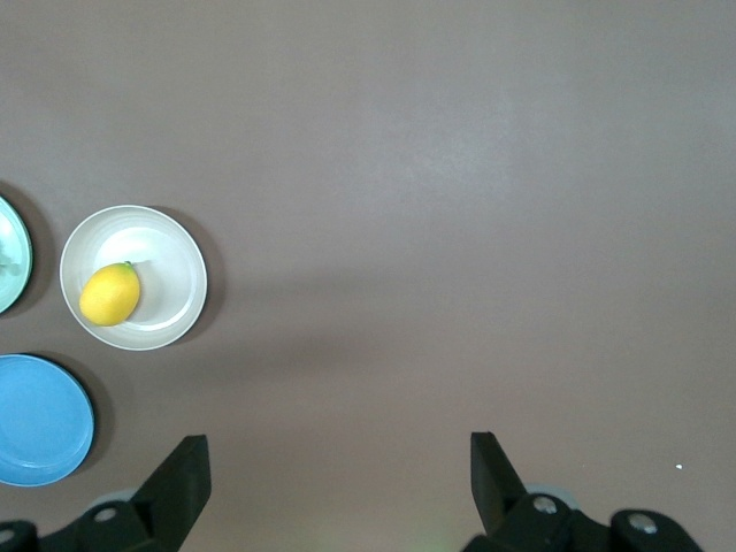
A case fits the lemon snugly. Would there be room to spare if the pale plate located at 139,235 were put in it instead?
No

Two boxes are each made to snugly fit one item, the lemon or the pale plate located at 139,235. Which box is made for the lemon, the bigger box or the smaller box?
The smaller box

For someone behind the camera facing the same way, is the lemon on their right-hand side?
No

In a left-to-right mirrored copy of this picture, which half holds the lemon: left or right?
Right

